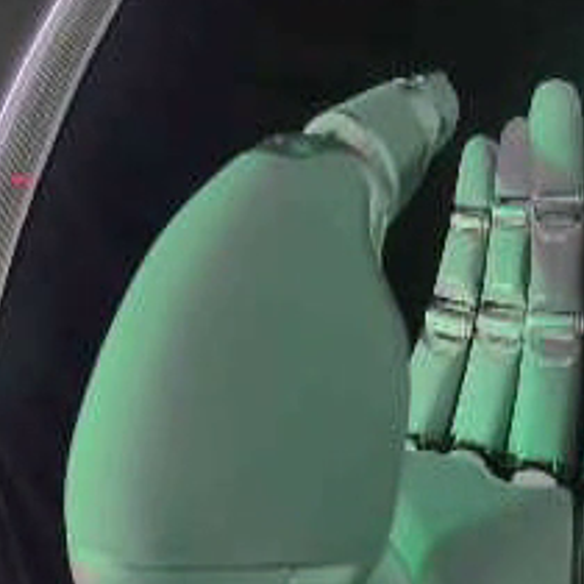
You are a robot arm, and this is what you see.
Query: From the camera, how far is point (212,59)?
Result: 916 millimeters
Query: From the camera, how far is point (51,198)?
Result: 1156 millimeters
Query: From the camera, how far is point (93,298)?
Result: 967 millimeters
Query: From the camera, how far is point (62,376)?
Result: 985 millimeters
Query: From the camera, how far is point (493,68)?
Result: 587 millimeters
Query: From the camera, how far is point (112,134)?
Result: 1054 millimeters
